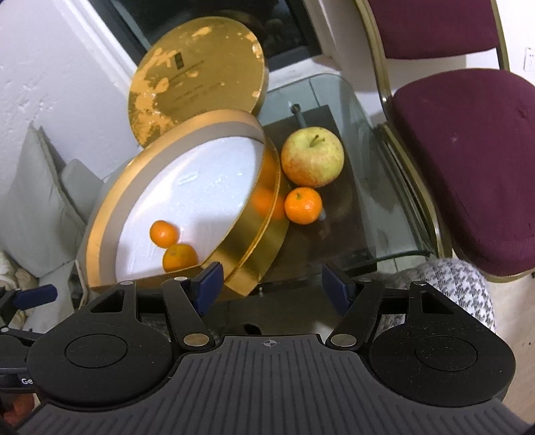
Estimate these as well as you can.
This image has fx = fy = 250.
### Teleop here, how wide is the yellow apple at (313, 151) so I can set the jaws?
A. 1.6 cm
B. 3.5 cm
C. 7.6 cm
C.

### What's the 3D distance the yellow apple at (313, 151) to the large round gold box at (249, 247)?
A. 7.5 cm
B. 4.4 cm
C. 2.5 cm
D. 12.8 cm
D.

